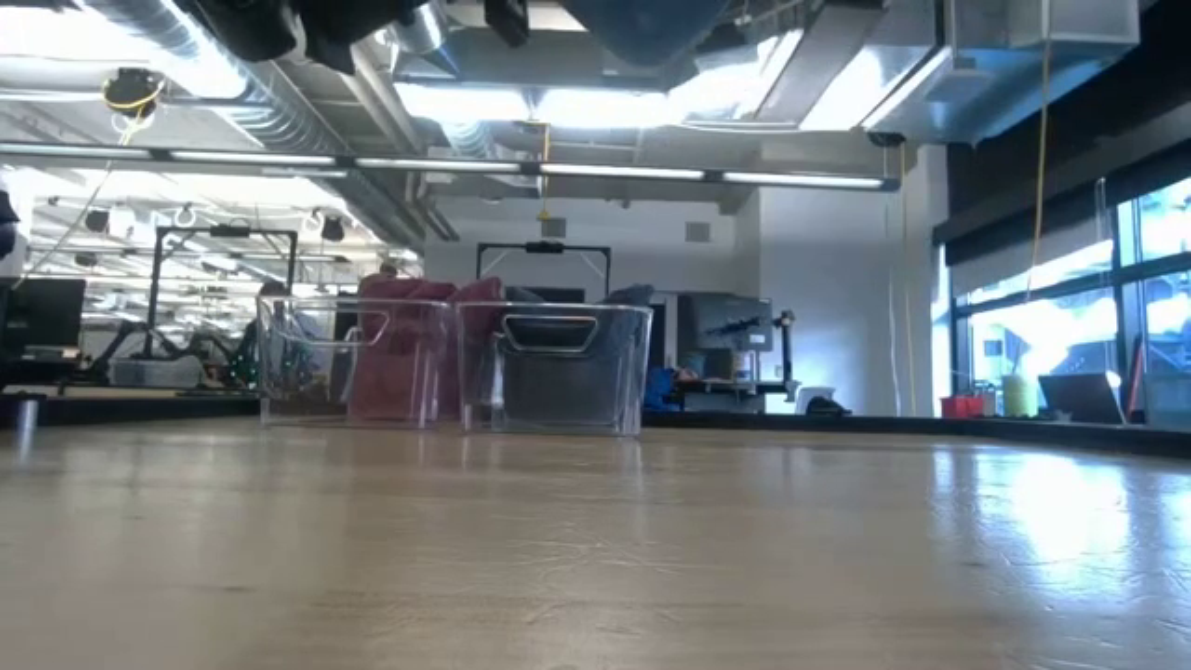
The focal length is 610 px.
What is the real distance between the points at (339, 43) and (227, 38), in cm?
7.5
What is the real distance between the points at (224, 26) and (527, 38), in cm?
21.4
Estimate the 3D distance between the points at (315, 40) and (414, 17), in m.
0.075
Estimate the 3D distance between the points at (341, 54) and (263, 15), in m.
0.059
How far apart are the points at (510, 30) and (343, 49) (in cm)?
13.1
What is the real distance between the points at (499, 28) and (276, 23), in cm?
15.9
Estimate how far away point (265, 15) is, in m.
0.421
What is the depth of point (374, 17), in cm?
44.6
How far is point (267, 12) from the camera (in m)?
0.420
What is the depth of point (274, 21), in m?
0.434
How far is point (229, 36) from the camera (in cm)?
43.5
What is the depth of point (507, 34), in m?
0.472
